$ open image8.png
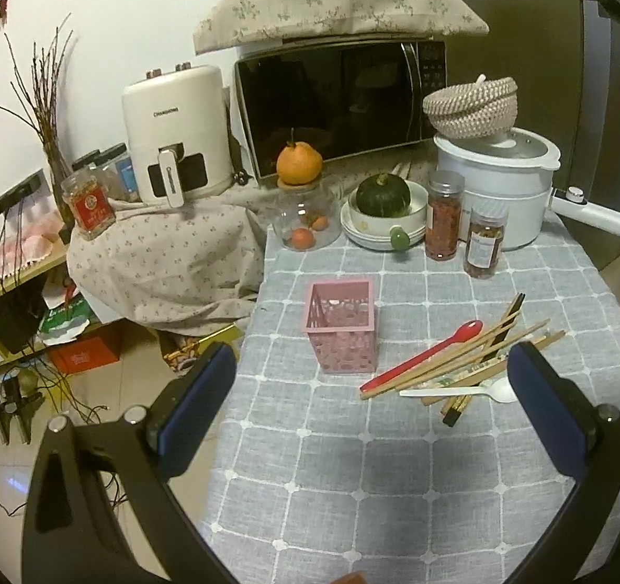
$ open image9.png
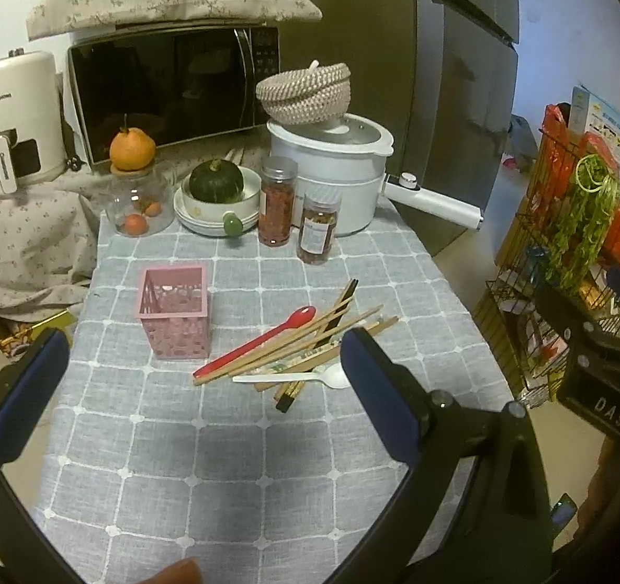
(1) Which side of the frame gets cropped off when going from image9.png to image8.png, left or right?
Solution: right
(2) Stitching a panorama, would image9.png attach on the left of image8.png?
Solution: no
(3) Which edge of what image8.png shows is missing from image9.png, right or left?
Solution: left
